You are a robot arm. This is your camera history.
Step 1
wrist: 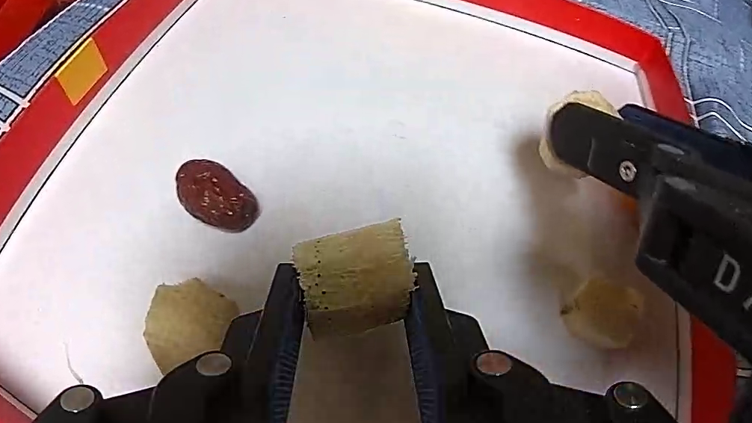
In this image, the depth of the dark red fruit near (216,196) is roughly fourteen centimetres.
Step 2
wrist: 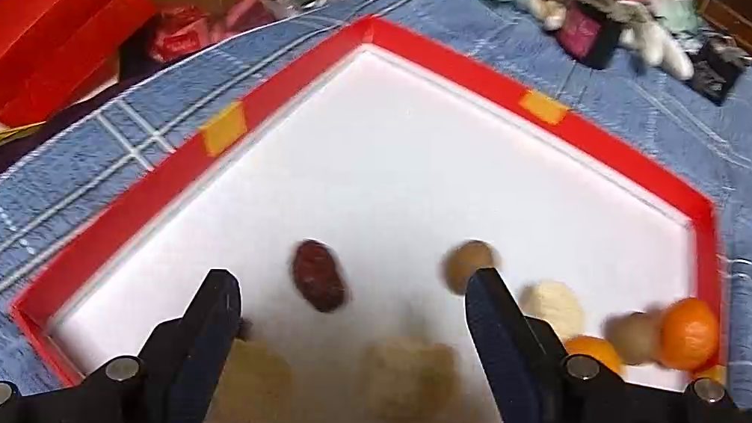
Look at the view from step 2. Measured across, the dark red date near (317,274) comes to two centimetres.
